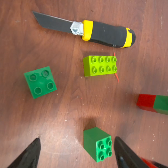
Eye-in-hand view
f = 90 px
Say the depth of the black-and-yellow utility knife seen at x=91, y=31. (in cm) ~16.2cm
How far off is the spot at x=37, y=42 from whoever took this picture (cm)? ~13.1cm
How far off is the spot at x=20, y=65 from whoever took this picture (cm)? ~12.1cm
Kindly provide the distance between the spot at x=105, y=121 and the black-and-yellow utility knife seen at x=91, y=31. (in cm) ~16.7cm
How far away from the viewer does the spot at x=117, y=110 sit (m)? ~0.221m
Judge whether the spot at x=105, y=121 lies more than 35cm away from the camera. no
